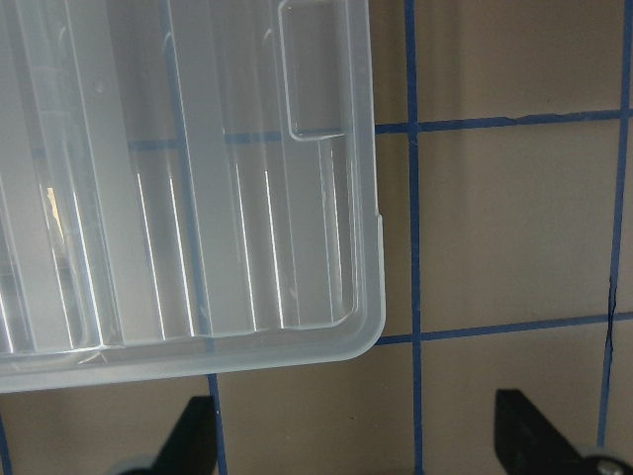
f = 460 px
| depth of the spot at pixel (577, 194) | 521 millimeters. |
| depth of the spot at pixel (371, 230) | 303 millimeters. |
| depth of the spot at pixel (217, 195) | 489 millimeters. |
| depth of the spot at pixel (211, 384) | 534 millimeters. |
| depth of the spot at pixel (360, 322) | 335 millimeters. |
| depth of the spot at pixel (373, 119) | 299 millimeters. |
